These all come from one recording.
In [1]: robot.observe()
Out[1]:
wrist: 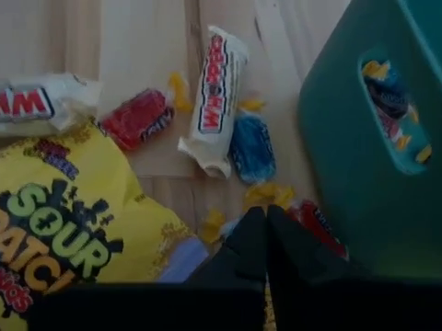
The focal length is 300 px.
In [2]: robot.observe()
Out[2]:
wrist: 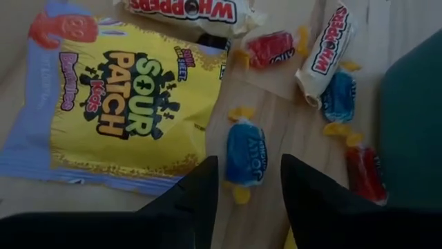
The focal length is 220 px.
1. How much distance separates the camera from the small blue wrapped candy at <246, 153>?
11.0 centimetres.
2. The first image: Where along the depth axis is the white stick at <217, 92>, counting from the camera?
13.4 centimetres.
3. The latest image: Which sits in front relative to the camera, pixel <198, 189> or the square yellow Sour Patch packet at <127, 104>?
Pixel <198, 189>.
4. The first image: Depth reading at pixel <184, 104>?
13.7 centimetres.
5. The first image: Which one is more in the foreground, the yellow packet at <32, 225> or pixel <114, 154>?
The yellow packet at <32, 225>.
